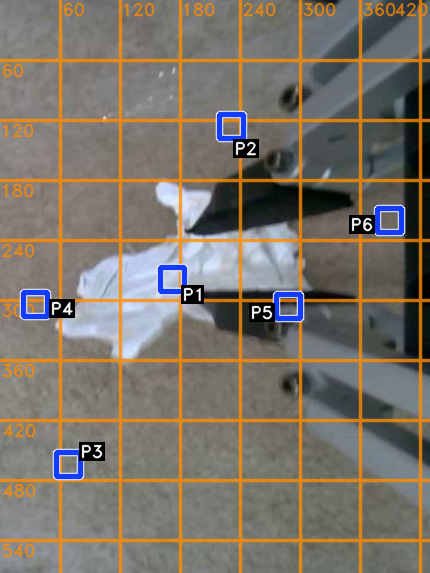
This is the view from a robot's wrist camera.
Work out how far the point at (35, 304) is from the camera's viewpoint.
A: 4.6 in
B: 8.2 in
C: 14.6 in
B

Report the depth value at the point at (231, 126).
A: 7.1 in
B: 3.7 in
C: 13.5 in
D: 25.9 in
A

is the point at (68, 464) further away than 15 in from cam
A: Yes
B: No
B

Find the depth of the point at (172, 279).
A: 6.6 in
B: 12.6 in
A

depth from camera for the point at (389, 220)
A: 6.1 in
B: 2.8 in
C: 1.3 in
A

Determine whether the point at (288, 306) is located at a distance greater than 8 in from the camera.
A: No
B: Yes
A

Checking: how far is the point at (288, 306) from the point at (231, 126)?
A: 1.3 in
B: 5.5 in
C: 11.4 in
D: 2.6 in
B

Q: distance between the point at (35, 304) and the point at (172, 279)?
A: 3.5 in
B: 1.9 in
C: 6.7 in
A

